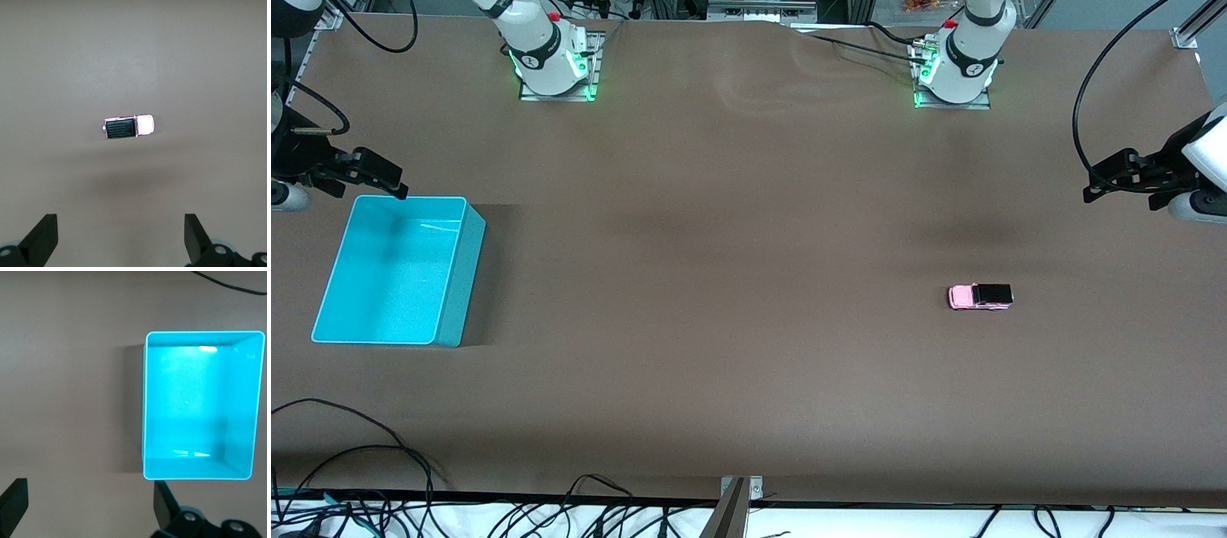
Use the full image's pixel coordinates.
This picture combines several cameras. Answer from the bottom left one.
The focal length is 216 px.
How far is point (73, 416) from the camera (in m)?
0.570
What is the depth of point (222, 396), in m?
0.551
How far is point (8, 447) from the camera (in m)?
0.588
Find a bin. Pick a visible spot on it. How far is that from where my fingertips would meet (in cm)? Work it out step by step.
Where the fingertips would meet: at (93, 483), depth ≈ 16.4 cm
Bin: at (195, 399), depth ≈ 55.5 cm
Ahead = object depth − fingertip depth = 55.5 − 16.4 = 39.1 cm
Right of the fingertips ≈ 23.8 cm
Down from the fingertips ≈ -7.4 cm
Straight-line distance = √(ahead² + right² + down²) = √(39.1² + 23.8² + (-7.4)²) = 46.4 cm
